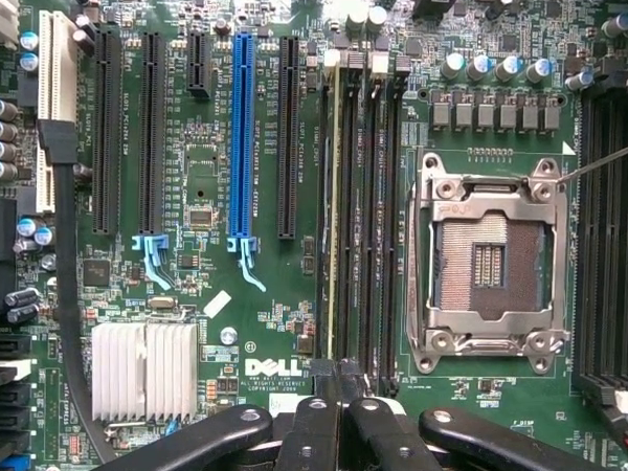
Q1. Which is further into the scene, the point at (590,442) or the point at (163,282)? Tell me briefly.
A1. The point at (590,442) is the more distant one.

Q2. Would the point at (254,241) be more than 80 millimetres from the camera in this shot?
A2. Yes.

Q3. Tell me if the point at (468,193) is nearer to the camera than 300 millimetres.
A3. Yes.

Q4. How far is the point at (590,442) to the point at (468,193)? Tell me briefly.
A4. roughly 136 millimetres

